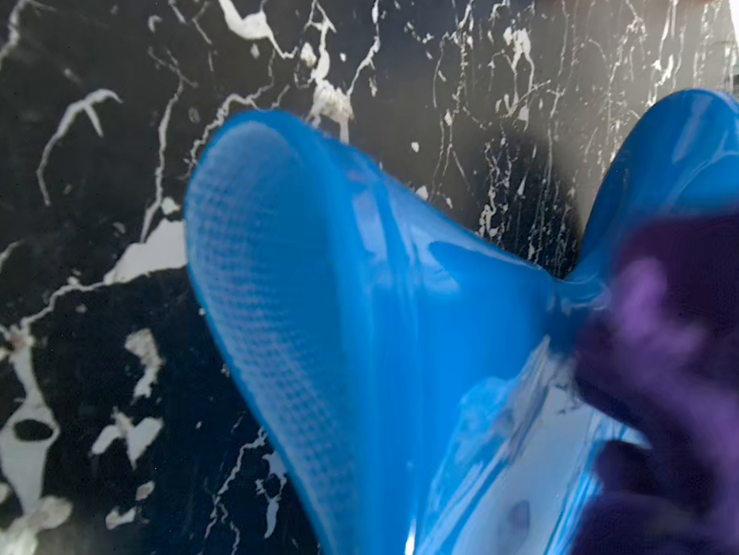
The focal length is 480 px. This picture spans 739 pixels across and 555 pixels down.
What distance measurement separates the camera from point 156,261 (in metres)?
0.117

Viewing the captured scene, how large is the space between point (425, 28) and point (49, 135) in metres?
0.132

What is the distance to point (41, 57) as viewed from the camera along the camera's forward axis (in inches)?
3.95

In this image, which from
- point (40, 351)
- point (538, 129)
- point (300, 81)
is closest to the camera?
point (40, 351)

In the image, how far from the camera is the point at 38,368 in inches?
3.95

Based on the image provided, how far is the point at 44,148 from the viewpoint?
0.101 meters

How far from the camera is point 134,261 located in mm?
114

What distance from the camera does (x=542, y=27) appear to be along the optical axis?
0.245 meters

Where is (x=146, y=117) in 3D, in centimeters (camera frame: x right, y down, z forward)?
(-5.2, -3.4, 11.5)

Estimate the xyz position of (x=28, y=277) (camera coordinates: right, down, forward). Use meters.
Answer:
(-0.070, 0.001, 0.099)

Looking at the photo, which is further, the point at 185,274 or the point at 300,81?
the point at 300,81

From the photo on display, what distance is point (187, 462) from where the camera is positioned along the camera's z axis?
0.123 metres

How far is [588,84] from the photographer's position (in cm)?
28.6

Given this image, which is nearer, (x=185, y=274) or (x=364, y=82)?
(x=185, y=274)

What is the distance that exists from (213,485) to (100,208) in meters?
0.073

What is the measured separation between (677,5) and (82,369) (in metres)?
0.494

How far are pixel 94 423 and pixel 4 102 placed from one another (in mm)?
64

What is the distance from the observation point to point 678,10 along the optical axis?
40.7 cm

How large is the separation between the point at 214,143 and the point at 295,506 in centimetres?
10.4

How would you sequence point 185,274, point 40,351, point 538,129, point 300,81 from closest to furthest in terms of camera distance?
point 40,351, point 185,274, point 300,81, point 538,129

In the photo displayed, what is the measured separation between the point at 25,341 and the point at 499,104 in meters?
0.197

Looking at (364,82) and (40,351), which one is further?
(364,82)

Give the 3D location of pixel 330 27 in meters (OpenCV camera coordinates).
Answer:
(-0.012, -0.071, 0.152)
